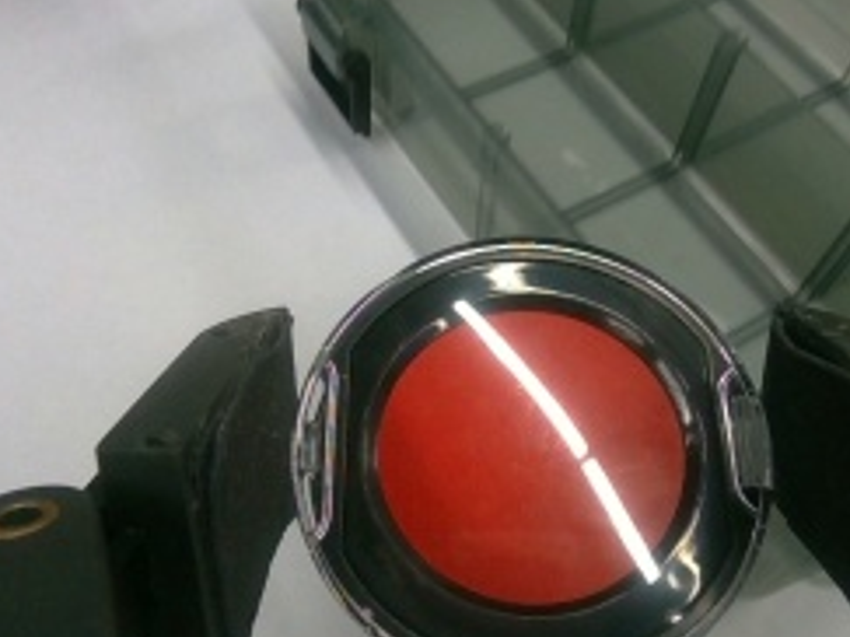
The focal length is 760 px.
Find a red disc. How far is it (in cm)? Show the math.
Position in the image: (529, 428)
Edge pixels: (377, 446), (684, 470)
Size in pixels = √((684 − 377)² + (470 − 446)²) = 308 px
Physical size ≈ 3.5 cm
Depth = focal length × physical size ÷ size in pixels = 760 × 3.5 ÷ 308 = 8.6 cm
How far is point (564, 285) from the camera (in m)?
0.093
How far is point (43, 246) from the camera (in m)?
0.179
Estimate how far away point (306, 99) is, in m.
0.205
